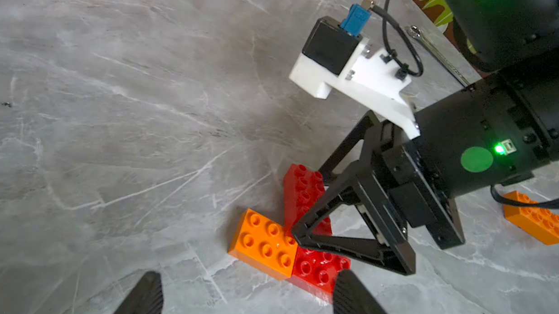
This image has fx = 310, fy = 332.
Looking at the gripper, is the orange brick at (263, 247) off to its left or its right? Right, no doubt.
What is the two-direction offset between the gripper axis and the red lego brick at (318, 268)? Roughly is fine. Move 6 cm right and 12 cm down.
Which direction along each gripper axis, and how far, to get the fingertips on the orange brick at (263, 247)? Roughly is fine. Move the gripper 1 cm right, 10 cm down and 10 cm forward.
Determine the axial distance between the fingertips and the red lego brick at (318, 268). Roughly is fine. 10 cm in the pointing direction.
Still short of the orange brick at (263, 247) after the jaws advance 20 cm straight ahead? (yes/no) No
